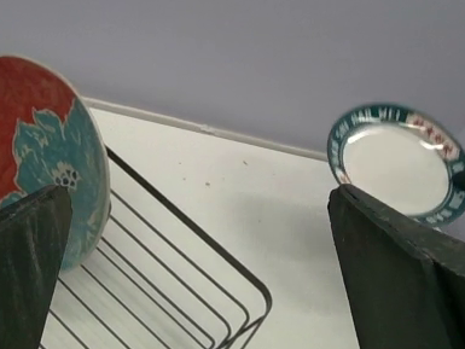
So how far away from us is the dish rack at pixel x=151, y=321 in this picture in centimeters? Tell me briefly.
Answer: The dish rack at pixel x=151, y=321 sits about 50.7 centimeters away.
Left of the end effector or right of it, where's the dish rack at pixel x=151, y=321? Tell me briefly.
Answer: I'd say left.
